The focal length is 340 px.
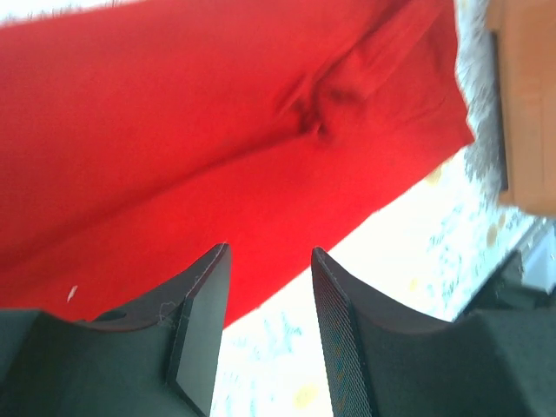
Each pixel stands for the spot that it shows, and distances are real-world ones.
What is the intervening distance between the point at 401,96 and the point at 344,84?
94 millimetres

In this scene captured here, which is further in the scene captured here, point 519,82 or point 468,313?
point 468,313

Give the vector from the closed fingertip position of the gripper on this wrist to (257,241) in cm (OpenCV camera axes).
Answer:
(-0.9, 0.5, 11.3)

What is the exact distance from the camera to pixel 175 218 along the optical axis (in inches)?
8.75

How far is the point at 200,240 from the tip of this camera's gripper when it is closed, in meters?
0.10

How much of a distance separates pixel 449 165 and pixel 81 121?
1.350 ft

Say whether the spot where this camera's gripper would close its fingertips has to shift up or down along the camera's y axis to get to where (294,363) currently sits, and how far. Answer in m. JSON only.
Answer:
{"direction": "down", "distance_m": 0.120}

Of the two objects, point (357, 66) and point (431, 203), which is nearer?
point (357, 66)

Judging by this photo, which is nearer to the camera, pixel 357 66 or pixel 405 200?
pixel 357 66

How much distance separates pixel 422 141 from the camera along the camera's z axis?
14.28 inches

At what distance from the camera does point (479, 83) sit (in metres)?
0.45

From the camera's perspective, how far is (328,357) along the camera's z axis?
98 millimetres

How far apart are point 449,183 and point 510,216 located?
0.751ft

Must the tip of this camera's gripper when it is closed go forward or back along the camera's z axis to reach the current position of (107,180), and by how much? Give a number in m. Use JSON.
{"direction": "forward", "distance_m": 0.047}

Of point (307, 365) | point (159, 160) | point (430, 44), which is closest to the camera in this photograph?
point (159, 160)

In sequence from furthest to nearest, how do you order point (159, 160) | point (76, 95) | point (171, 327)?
point (159, 160), point (76, 95), point (171, 327)

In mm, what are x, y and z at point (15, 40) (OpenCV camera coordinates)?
(-126, -84, 166)

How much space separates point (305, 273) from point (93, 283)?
171 mm

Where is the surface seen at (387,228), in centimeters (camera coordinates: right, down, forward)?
(12.6, 1.8, 36.8)

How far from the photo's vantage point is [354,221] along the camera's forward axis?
327 millimetres

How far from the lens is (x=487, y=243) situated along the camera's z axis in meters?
0.53

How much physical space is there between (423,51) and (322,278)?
340 millimetres

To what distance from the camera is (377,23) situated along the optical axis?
305mm

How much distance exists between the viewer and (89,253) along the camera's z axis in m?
0.20

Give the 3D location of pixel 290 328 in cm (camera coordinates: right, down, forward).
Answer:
(1.7, 10.3, 30.0)

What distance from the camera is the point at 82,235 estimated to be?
19.2cm

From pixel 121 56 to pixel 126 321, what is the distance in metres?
0.18
